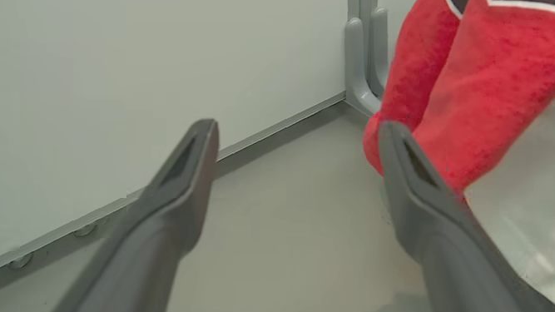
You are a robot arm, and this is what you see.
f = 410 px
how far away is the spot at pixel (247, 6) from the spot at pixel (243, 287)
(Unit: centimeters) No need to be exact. 45 centimetres
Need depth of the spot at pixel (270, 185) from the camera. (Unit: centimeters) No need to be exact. 80 centimetres
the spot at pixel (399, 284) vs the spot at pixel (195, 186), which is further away the spot at pixel (399, 284)
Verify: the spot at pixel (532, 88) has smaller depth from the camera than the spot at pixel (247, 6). yep
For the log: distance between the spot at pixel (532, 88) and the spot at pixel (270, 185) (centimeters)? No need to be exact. 67 centimetres
